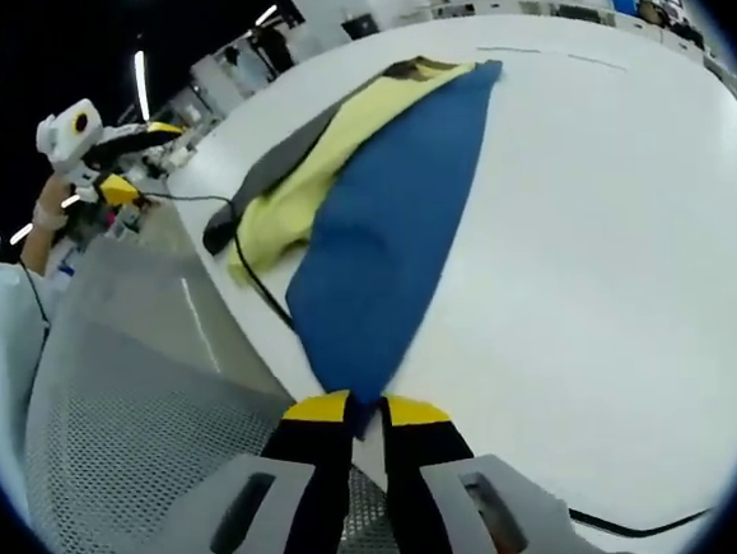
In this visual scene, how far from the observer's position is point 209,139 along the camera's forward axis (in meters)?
1.10

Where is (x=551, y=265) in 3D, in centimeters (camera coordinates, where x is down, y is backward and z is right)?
(-0.6, -12.3, 10.0)

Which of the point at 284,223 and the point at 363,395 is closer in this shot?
the point at 363,395

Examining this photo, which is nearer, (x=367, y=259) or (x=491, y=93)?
(x=367, y=259)

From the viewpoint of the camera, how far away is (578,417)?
0.08 meters

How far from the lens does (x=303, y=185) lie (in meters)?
0.21

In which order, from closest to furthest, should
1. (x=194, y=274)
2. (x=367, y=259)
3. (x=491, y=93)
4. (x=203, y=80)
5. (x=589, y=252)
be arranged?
(x=589, y=252), (x=367, y=259), (x=491, y=93), (x=194, y=274), (x=203, y=80)

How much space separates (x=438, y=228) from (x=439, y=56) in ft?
1.47

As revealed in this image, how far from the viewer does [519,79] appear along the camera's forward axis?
0.754 feet

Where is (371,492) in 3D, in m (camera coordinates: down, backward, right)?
(0.110, -0.105, 0.001)

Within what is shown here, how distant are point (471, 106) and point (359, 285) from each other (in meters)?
0.21

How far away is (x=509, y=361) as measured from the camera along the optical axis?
0.11m

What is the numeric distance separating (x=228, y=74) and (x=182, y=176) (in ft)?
18.87

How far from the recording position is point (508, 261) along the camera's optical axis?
136 mm

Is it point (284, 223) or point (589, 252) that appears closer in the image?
point (589, 252)

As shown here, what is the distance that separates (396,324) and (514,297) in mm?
66

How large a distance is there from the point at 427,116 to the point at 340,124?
0.11 metres

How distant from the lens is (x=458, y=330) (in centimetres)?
13.1

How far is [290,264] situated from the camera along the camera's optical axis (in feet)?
0.71

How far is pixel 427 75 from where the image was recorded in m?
0.31

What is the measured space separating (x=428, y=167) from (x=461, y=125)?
68mm

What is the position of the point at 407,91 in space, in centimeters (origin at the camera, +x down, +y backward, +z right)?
(-25.3, -30.1, 5.4)

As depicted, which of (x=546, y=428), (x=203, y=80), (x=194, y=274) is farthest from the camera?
(x=203, y=80)
